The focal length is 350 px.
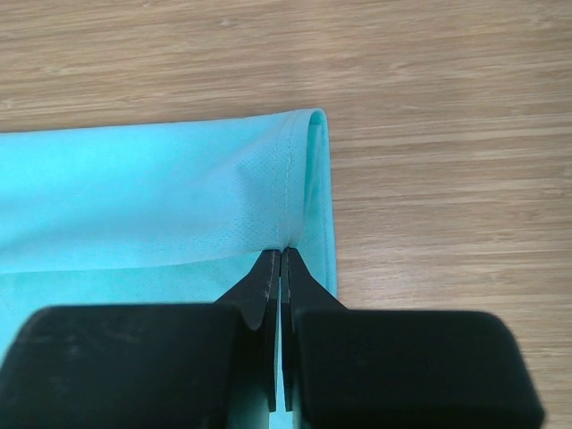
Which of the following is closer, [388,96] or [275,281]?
[275,281]

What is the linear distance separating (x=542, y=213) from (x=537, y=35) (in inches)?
3.70

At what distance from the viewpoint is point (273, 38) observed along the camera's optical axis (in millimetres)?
195

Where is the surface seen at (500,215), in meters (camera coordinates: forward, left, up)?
(0.186, -0.115, -0.001)

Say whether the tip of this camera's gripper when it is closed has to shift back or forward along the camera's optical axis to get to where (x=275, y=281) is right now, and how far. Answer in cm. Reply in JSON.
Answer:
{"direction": "back", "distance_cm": 4.6}

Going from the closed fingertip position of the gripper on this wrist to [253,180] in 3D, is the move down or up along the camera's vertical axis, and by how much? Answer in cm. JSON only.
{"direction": "up", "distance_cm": 3.4}

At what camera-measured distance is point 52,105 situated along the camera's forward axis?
0.682ft

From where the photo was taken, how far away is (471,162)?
18.7 centimetres

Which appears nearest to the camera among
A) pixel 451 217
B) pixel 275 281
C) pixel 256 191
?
pixel 275 281

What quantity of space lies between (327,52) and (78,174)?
0.155 meters

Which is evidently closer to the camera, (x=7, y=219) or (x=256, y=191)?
(x=256, y=191)

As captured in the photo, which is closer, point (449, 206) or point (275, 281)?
point (275, 281)

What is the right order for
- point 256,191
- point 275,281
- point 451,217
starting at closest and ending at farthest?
1. point 275,281
2. point 256,191
3. point 451,217

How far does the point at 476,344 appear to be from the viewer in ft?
0.107

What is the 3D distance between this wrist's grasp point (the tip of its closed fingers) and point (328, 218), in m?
0.049

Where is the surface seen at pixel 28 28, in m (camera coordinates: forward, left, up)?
(0.208, 0.156, 0.112)

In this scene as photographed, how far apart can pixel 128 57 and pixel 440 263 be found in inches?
8.37

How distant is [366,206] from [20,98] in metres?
0.216

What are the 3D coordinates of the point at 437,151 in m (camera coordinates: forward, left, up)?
(0.188, -0.081, 0.034)

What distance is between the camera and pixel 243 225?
0.162 meters

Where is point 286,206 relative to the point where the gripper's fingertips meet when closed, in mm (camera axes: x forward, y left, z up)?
(8, -2, 22)

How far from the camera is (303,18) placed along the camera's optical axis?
0.635 ft

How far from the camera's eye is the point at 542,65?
0.183 metres

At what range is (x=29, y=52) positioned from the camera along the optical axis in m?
0.209

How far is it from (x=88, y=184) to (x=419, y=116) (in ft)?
0.612

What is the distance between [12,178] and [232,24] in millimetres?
154

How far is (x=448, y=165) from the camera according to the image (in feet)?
0.617
